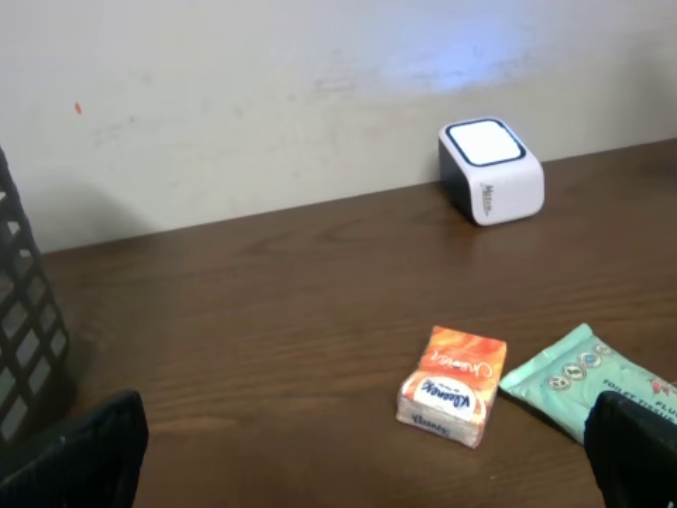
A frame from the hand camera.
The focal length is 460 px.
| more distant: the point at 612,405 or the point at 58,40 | the point at 58,40 |
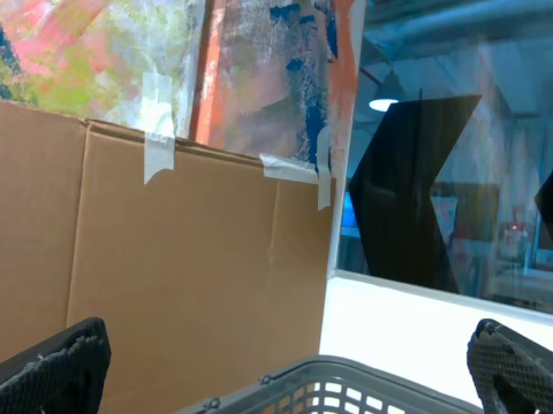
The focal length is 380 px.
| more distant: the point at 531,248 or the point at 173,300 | the point at 531,248 |
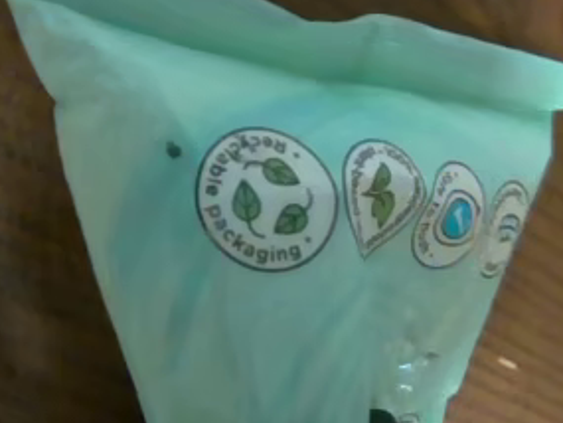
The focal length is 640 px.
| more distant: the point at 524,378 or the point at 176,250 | the point at 524,378 |
